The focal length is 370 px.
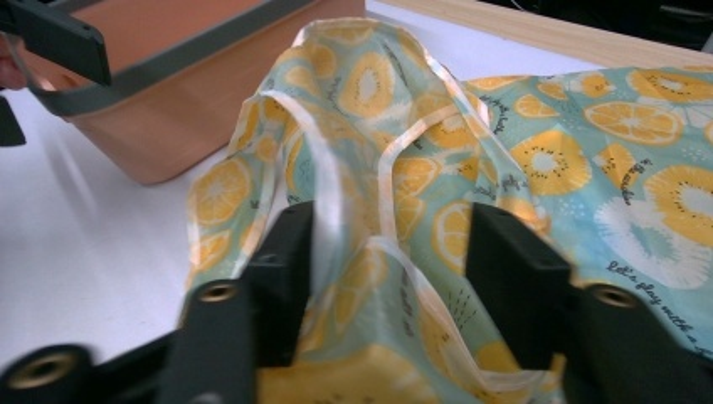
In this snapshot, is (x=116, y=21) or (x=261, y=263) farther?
(x=116, y=21)

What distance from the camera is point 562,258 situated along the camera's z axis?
7.6 cm

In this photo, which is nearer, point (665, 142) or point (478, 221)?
point (478, 221)

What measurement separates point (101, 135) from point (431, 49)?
0.287 meters

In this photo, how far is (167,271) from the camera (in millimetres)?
233

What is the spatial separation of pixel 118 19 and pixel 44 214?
0.650 feet

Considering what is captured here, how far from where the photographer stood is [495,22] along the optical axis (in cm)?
38.3

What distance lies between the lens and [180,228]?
0.839 ft

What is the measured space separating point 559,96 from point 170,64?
0.836 ft

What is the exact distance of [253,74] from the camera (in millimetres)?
278

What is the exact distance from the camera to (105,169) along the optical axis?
1.027 feet

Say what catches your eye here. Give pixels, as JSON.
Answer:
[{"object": "cloth", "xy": [379, 209]}]

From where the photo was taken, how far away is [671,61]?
299mm

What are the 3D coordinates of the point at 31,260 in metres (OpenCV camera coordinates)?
(-0.233, 0.042, 0.261)

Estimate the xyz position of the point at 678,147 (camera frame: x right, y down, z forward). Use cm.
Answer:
(17.1, -2.9, 19.3)

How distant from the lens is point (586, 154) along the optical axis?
0.645 feet

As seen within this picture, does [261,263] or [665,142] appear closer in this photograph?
[261,263]

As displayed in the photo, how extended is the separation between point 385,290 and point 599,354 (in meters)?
0.045
